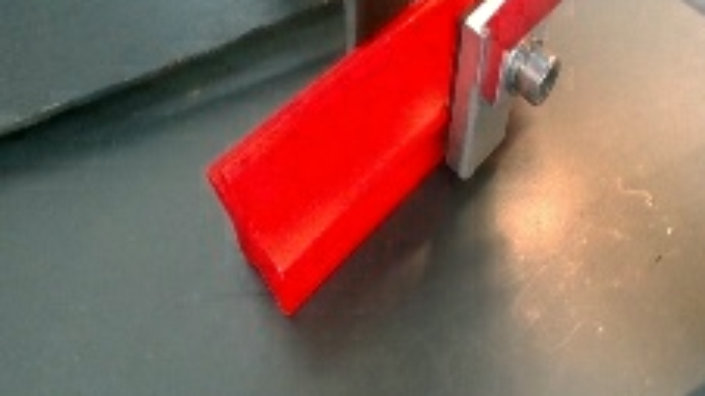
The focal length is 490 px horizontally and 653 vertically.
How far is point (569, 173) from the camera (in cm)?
14.4
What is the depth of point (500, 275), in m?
0.13
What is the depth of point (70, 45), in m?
0.16
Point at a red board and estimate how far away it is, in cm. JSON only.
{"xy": [304, 188], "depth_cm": 12.0}
